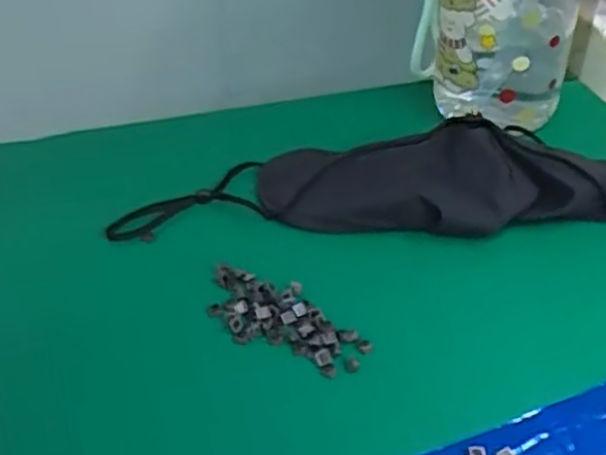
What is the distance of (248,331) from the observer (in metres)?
0.329

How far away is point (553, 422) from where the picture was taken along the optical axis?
0.286m

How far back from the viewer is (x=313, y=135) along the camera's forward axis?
0.464 metres

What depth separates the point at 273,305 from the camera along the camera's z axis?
1.095ft

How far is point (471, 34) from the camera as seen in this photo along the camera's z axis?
39.9 centimetres

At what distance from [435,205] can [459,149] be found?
37mm

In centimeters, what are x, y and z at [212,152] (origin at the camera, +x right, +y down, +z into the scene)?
(-5.6, -4.8, 45.2)

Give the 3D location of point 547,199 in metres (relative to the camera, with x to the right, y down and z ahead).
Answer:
(0.133, -0.015, 0.367)

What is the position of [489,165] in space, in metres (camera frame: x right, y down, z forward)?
(0.103, -0.034, 0.372)

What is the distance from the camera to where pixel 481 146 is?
0.376m

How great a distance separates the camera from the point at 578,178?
36.6cm

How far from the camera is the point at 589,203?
1.202 feet

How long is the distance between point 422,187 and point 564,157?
0.270ft

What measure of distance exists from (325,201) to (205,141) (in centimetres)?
11.7

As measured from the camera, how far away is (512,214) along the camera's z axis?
36.5 centimetres
